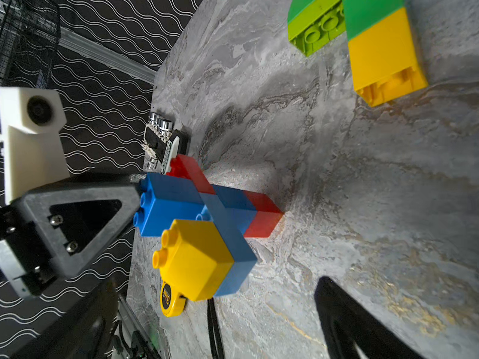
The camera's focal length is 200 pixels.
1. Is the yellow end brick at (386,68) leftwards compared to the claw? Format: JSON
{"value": false}
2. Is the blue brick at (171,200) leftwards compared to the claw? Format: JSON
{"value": true}
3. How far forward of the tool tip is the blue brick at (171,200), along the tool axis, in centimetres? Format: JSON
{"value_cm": 5.5}
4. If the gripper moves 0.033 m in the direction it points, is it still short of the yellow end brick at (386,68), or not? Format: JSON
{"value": true}
